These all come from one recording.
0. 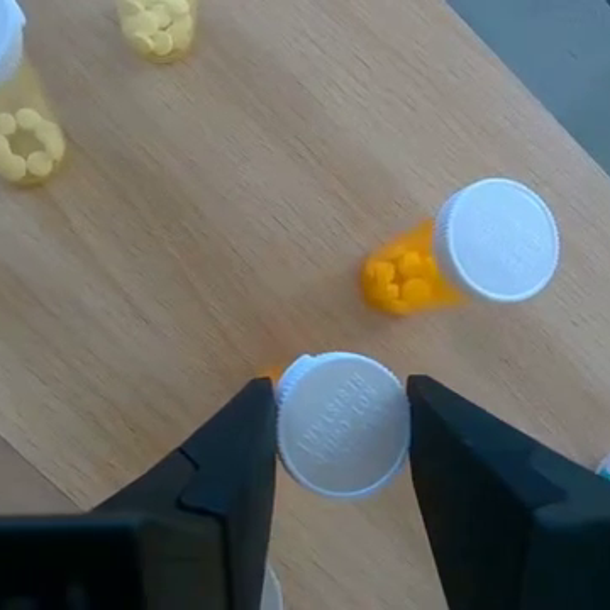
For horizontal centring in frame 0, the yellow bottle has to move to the left.
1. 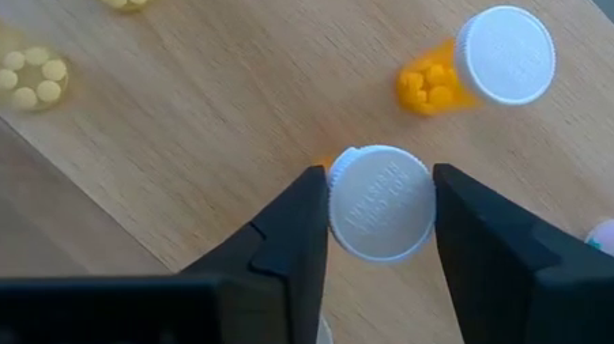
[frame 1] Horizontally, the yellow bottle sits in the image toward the right.
